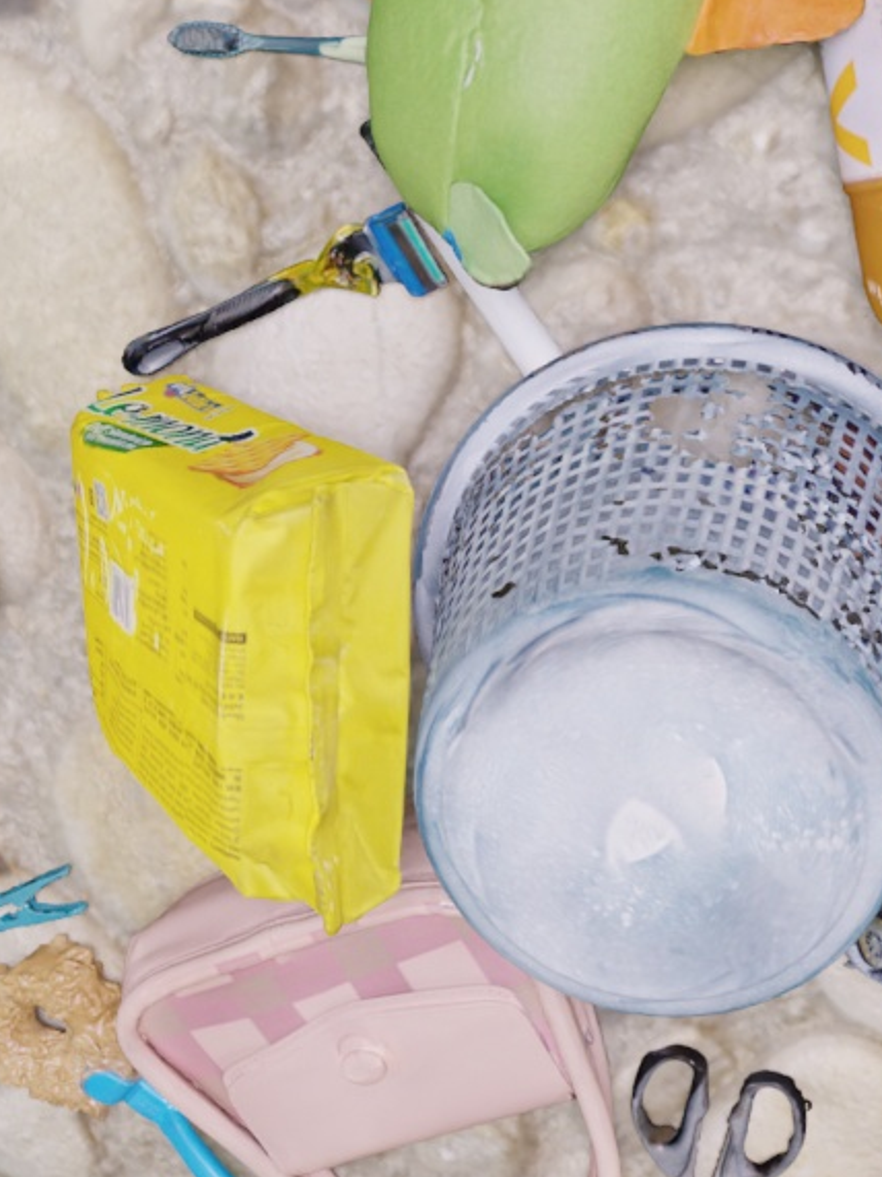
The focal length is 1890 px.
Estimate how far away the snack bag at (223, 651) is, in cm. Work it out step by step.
Endpoints: (255, 407), (244, 896)
Real size ≈ 18.6 cm
Size in pixels = sqrt((255 - 244)^2 + (896 - 407)^2) = 489 px
Depth = focal length * real size / size in pixels = 1890 * 18.6 / 489 = 71.9 cm
